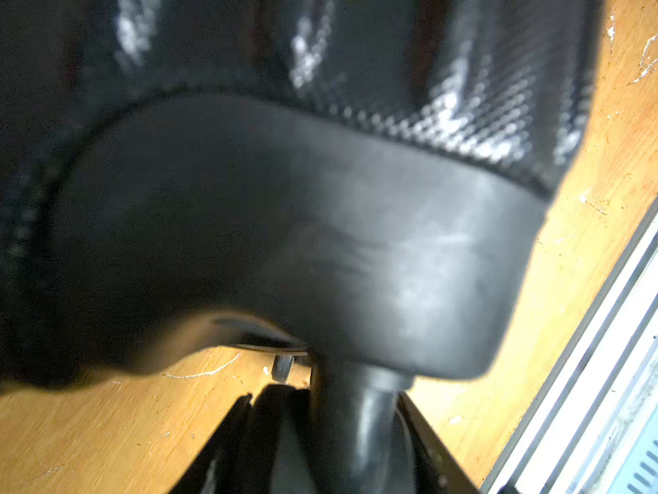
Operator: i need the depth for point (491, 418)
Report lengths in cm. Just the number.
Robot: 27
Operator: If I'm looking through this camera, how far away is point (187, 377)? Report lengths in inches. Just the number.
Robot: 9
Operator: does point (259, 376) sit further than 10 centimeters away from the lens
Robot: Yes.
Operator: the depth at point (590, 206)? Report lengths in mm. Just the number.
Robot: 290
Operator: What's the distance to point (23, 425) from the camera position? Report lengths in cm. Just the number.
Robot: 21
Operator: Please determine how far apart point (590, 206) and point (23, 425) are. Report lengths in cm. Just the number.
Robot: 55
